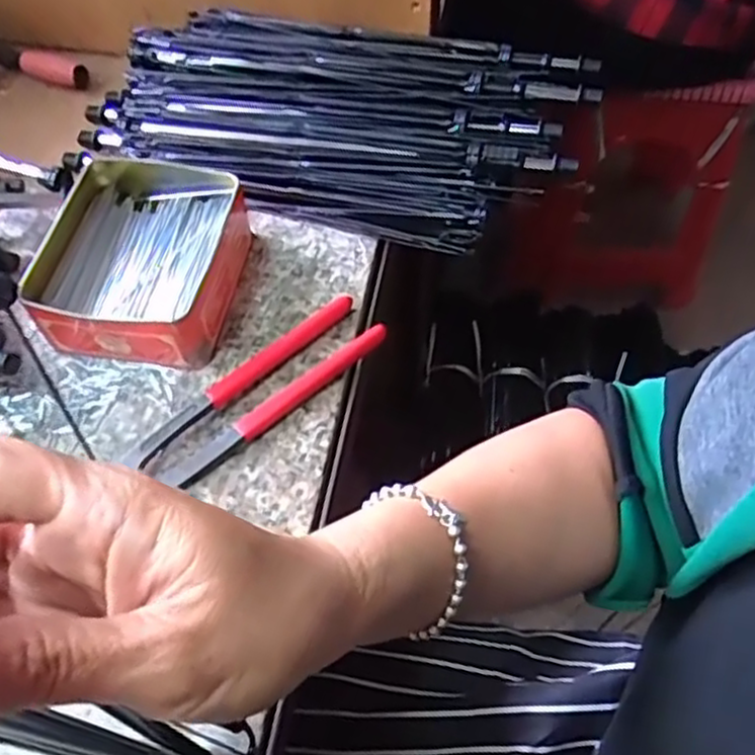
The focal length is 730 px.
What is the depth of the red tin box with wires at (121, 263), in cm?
44.7
